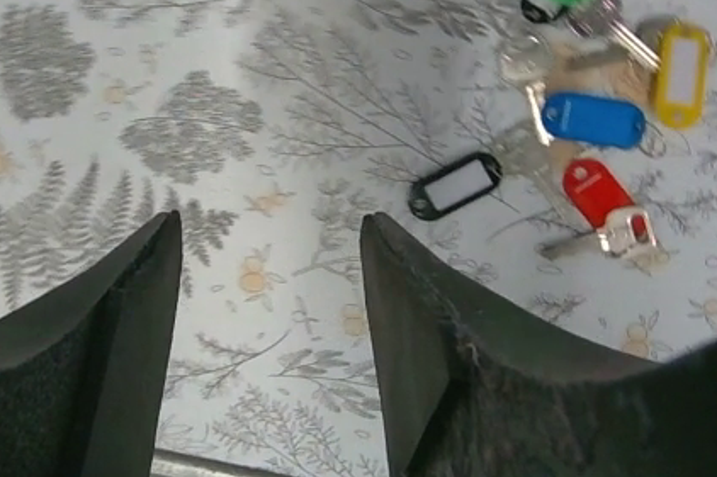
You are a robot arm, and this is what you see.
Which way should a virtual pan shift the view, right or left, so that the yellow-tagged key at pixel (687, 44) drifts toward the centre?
right
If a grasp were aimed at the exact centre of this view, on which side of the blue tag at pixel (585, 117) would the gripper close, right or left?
left
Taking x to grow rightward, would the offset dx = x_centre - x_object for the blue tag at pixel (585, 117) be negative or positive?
negative
